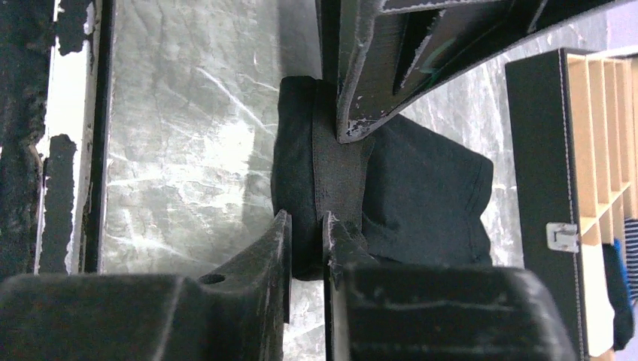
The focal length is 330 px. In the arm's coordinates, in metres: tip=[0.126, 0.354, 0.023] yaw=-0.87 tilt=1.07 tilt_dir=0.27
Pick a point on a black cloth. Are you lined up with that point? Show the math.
Black cloth: at (617, 287)
Where the gripper would land if lowered vertically: (306, 219)
Error right in the picture ≈ 0.388 m
Error up in the picture ≈ -0.091 m
Picture right, in the arm's axes = (cos(yaw), sin(yaw)) = (cos(-0.87), sin(-0.87)) = (0.645, -0.764)
Picture up, in the arm's axes = (-sin(yaw), cos(yaw)) = (0.764, 0.645)
Move = error right × picture right + error up × picture up = 0.388 × (0.645, -0.764) + (-0.091) × (0.764, 0.645) = (0.181, -0.355) m
New position = tip + move = (0.126, 0.354) + (0.181, -0.355) = (0.307, -0.001) m
Length of the move = √(0.181² + (-0.355)²) = 0.398 m
Lined up (within 0.02 m)? 0.398 ≥ 0.02, so no
